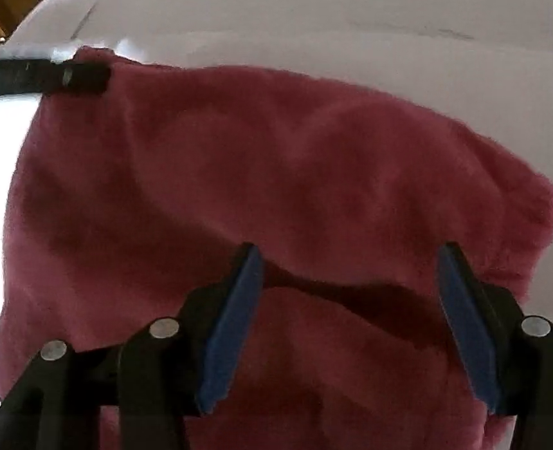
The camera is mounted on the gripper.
Q1. Depth to the spot at (352, 257), please.
A1. 16.1 centimeters from the camera.

Q2. Depth to the spot at (348, 24), please.
A2. 55.3 centimeters from the camera.

Q3. Depth to the spot at (242, 40), please.
A3. 37.4 centimeters from the camera.

